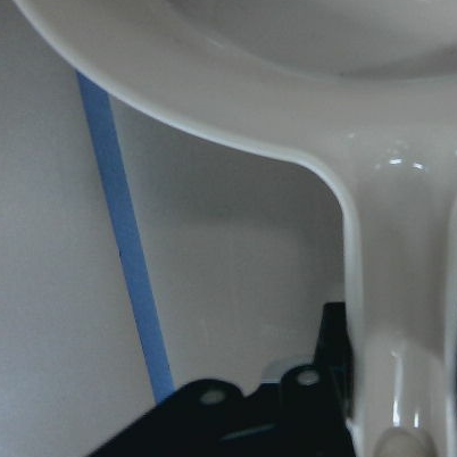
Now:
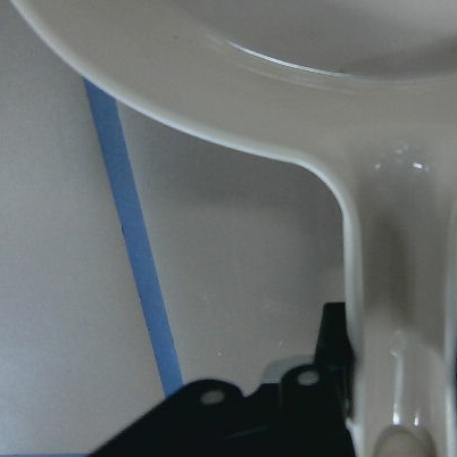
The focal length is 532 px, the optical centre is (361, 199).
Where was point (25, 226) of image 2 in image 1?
[23, 250]
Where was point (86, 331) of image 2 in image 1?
[82, 356]
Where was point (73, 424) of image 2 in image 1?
[66, 453]
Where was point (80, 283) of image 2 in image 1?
[76, 307]
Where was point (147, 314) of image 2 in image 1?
[143, 339]
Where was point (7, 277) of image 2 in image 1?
[3, 302]
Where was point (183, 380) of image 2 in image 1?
hidden
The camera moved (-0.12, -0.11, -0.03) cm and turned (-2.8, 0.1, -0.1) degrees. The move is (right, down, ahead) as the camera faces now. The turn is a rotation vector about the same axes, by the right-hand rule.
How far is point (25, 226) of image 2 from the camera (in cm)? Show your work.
Match in image 1: (23, 250)
Lens distortion: small
With the camera's turn undone = (23, 250) rotated by (2.8, -0.1, 0.1) degrees = (23, 223)
Disparity in y = 223 - 226 = -3 px, too small to triangulate
Depth by eye ≈ 21.3 cm
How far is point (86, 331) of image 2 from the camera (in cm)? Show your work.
Match in image 1: (82, 356)
Lens distortion: small
With the camera's turn undone = (82, 356) rotated by (2.8, -0.1, 0.1) degrees = (84, 328)
Disparity in y = 328 - 331 = -3 px, too small to triangulate
Depth by eye ≈ 23.0 cm
